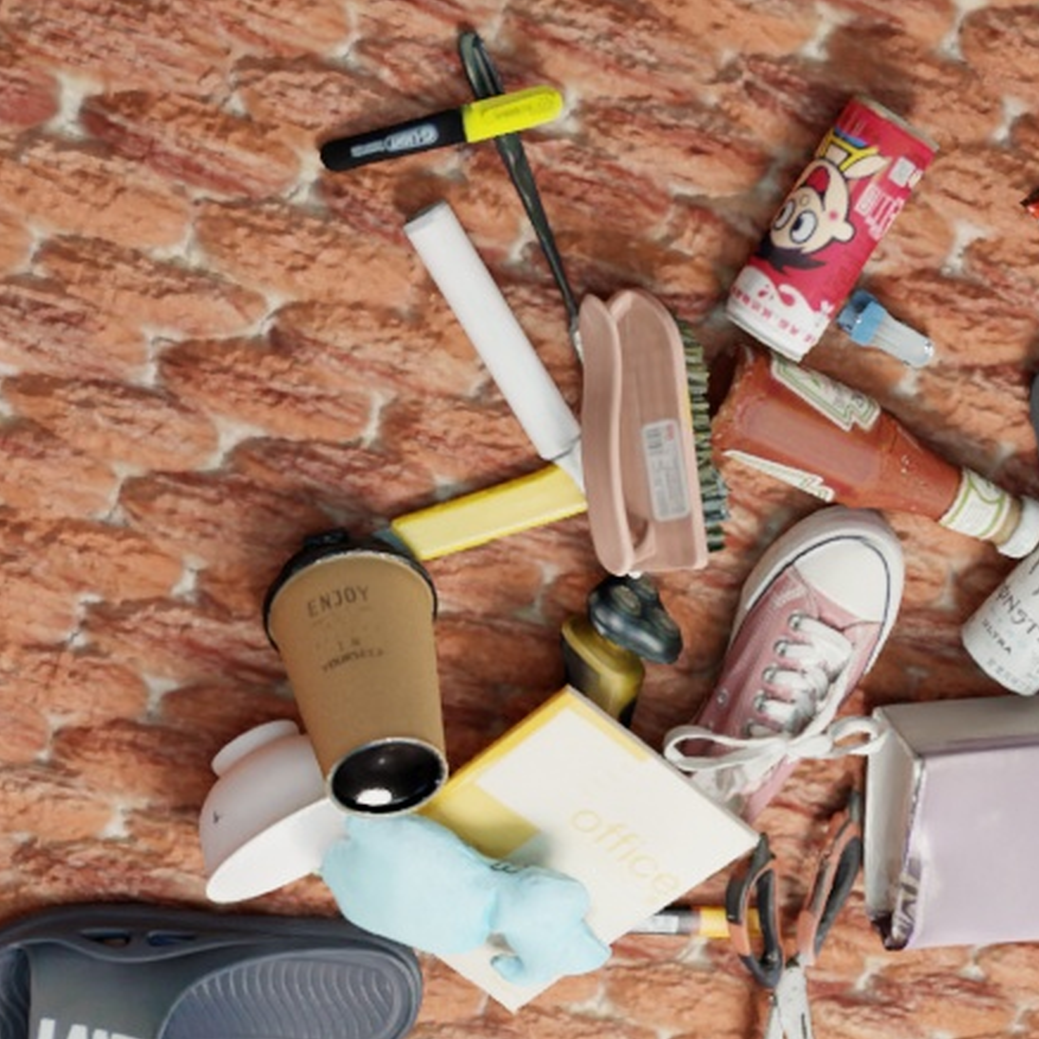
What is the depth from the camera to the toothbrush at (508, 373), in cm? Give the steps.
Opposite edges: (439, 203), (425, 561)
Actual size parallel to the image plane ≈ 18.7 cm
Apparent size = √((439 − 425)² + (561 − 203)²) = 358 px
Focal length ≈ 2180 px
Depth = focal length × actual size / apparent size = 2180 × 18.7 / 358 = 113.9 cm
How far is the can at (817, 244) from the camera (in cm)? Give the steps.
Opposite edges: (897, 116), (760, 343)
Actual size parallel to the image plane ≈ 13.8 cm
Apparent size = √((897 − 760)² + (343 − 116)²) = 265 px
Depth = focal length × actual size / apparent size = 2180 × 13.8 / 265 = 113.5 cm
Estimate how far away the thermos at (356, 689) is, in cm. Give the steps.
Opposite edges: (345, 529), (363, 814)
Actual size parallel to the image plane ≈ 14.7 cm
Apparent size = √((363 − 345)² + (814 − 529)²) = 286 px
Depth = focal length × actual size / apparent size = 2180 × 14.7 / 286 = 112.0 cm
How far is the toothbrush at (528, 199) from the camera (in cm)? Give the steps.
Opposite edges: (464, 30), (575, 318)
Actual size parallel to the image plane ≈ 15.8 cm
Apparent size = √((575 − 464)² + (318 − 30)²) = 309 px
Depth = focal length × actual size / apparent size = 2180 × 15.8 / 309 = 111.5 cm
